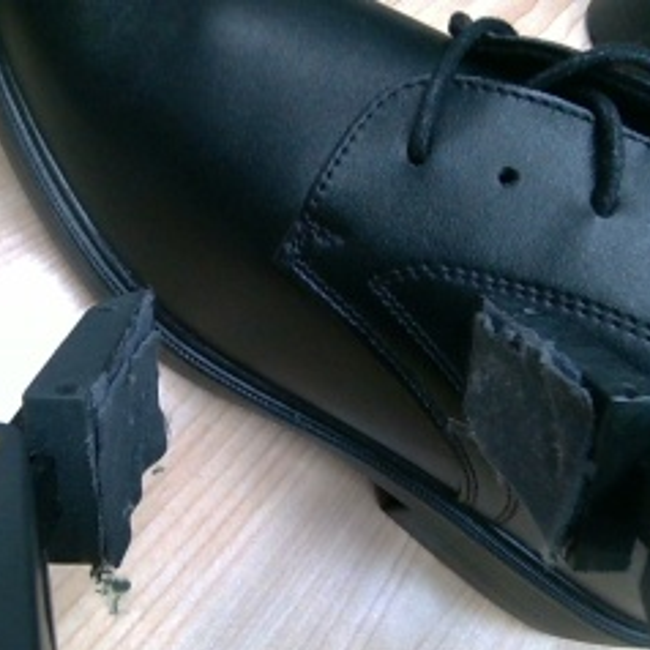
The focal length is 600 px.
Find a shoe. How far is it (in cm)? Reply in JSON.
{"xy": [441, 225], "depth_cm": 11.2}
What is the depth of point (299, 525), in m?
0.166
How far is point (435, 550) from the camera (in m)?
0.173
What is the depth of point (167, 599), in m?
0.148
